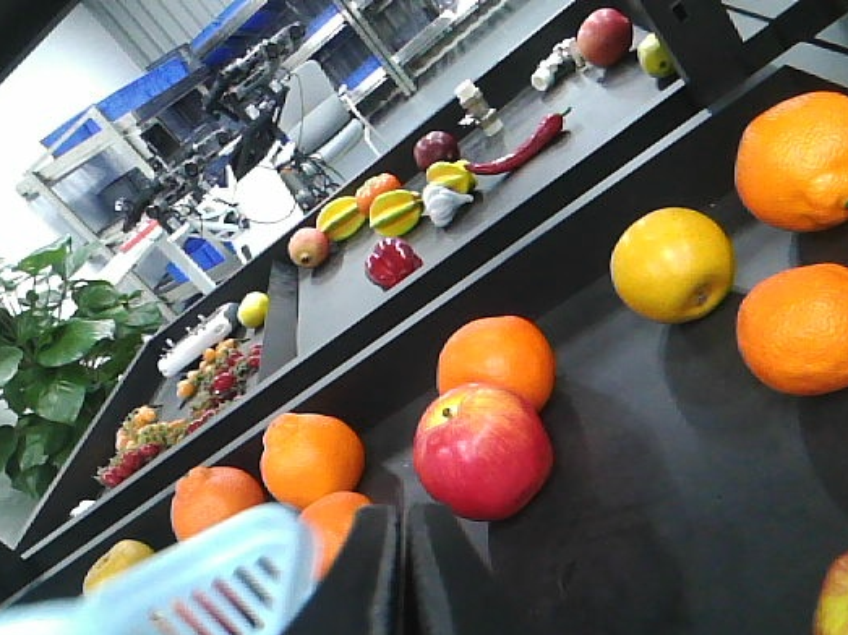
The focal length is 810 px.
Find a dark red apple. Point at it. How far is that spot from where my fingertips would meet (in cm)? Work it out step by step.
Where the fingertips would meet: at (402, 570), depth ≈ 12.0 cm
Dark red apple: at (482, 438), depth ≈ 52.8 cm
Ahead = object depth - fingertip depth = 52.8 - 12.0 = 40.8 cm
Right of the fingertips ≈ 5.2 cm
Down from the fingertips ≈ 1.6 cm
Distance = √(ahead² + right² + down²) = √(40.8² + 5.2² + 1.6²) = 41.2 cm
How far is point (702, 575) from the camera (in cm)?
42.4
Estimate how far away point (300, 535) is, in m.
0.426
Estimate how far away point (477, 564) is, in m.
0.100
